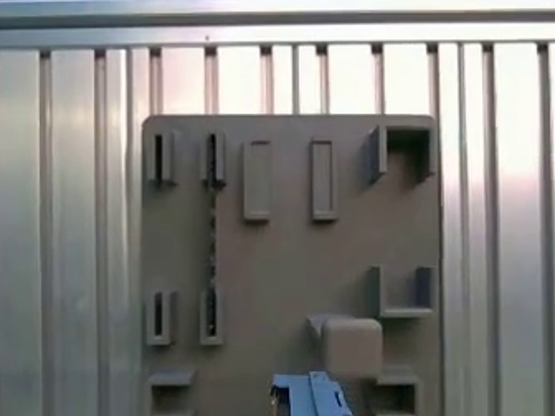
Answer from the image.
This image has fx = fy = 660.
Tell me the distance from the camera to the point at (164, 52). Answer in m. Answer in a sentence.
Measured from the camera, the point at (164, 52) is 0.475 m away.
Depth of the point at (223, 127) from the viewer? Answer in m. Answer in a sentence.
In camera coordinates, the point at (223, 127) has a depth of 0.462 m.
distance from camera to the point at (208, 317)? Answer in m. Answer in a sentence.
The z-distance from the camera to the point at (208, 317) is 0.432 m.
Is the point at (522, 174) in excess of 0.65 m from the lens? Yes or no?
No.
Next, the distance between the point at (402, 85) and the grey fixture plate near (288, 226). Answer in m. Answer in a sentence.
A string stretched from the point at (402, 85) to the grey fixture plate near (288, 226) would measure 0.131 m.
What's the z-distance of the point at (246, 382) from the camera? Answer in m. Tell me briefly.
The scene depth at the point at (246, 382) is 0.447 m.
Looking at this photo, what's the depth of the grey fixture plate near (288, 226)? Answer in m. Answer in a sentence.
The grey fixture plate near (288, 226) sits 0.454 m from the camera.
